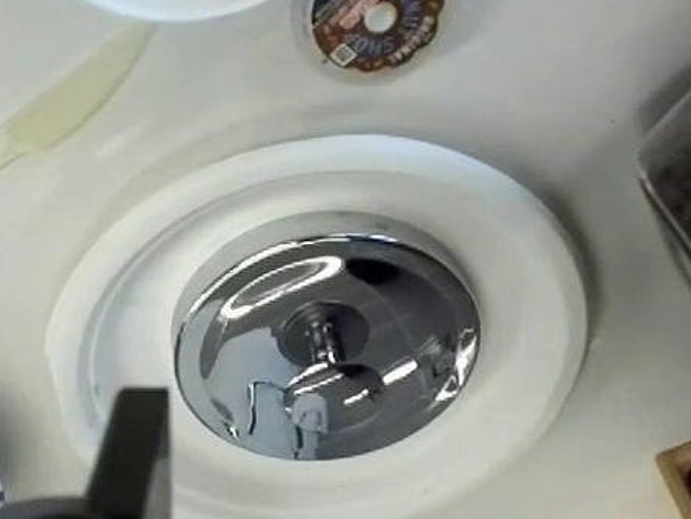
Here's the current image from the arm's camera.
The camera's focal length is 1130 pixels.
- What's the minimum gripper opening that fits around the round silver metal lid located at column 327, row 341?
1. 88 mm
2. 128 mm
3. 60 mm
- 2. 128 mm
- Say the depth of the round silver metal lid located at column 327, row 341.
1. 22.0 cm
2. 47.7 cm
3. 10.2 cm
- 2. 47.7 cm
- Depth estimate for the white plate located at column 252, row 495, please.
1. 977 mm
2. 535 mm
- 2. 535 mm
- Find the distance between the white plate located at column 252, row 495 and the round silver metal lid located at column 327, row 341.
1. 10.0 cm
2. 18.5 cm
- 1. 10.0 cm
